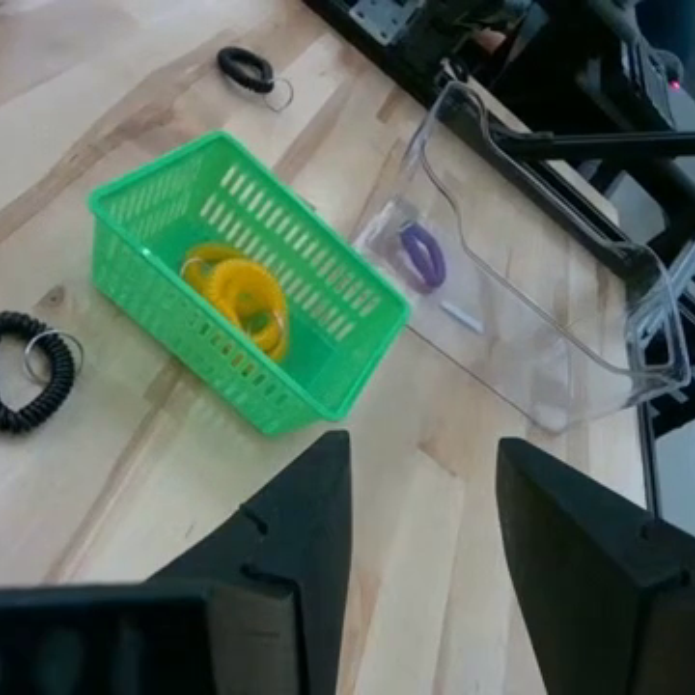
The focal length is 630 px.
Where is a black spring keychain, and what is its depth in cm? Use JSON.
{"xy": [16, 325], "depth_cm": 28.5}
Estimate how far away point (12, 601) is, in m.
0.036
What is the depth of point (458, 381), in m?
0.465
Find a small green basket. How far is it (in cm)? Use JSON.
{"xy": [205, 195], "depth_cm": 38.2}
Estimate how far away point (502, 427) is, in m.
0.467
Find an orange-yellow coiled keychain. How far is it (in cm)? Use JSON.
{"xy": [230, 280], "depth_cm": 35.1}
